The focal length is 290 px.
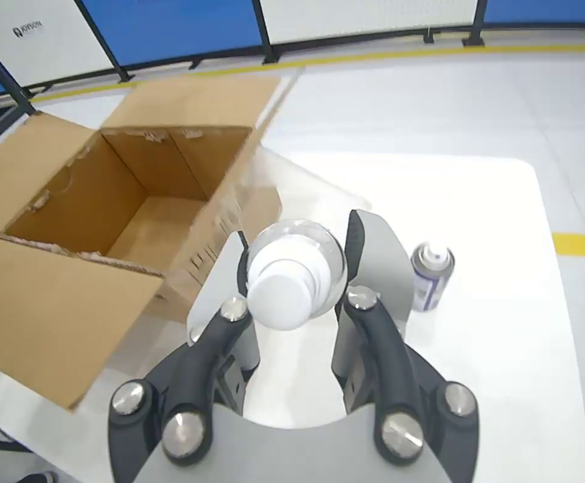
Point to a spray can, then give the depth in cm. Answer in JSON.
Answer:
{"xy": [431, 278], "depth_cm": 29.5}

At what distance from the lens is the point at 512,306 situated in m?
0.34

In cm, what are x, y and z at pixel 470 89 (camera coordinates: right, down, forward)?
(101.5, -85.6, 152.0)

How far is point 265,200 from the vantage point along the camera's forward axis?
0.43m

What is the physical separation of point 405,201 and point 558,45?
223.9 cm

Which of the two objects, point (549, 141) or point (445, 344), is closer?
point (445, 344)

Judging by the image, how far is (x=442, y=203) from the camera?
0.44 m

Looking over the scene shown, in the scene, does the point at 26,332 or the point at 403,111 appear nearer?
the point at 26,332

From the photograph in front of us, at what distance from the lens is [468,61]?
1.67 meters

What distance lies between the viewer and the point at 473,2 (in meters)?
1.65

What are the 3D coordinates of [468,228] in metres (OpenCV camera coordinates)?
(0.255, -0.014, 0.409)

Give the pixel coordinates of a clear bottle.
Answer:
(296,271)

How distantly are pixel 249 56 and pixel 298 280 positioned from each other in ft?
8.82

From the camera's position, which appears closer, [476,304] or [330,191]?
[476,304]

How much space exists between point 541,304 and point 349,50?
2.21 metres

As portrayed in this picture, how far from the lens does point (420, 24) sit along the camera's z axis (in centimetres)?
183.7

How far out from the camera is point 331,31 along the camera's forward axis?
2010 mm

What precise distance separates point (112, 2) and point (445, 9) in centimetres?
243.4

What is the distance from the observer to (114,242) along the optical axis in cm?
55.1
